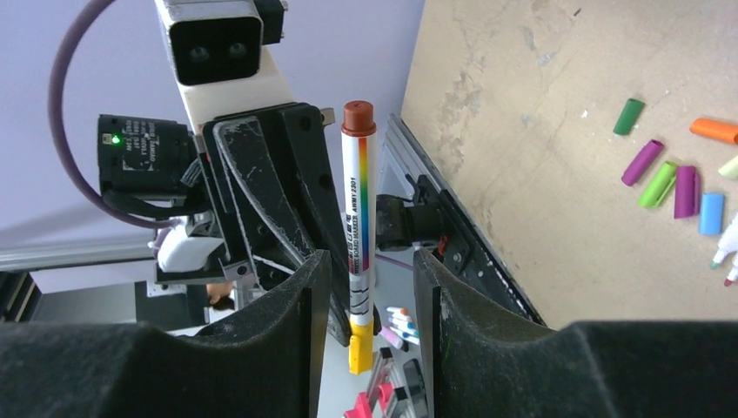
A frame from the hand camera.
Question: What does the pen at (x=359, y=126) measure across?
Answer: 0.4 in

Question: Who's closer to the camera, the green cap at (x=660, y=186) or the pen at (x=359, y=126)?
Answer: the pen

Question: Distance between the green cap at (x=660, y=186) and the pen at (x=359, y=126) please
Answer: 12.2 in

